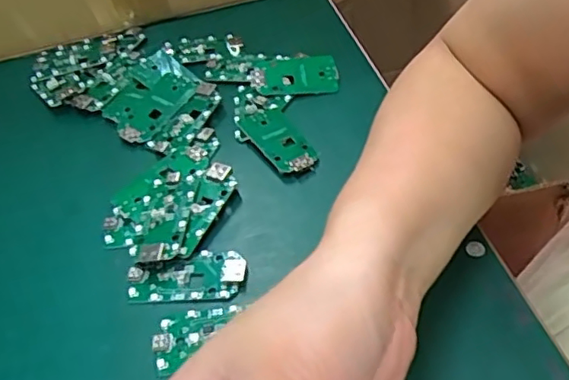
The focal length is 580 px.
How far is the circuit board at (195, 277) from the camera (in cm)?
32.1
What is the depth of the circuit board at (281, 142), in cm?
39.5
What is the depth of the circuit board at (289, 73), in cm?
43.3
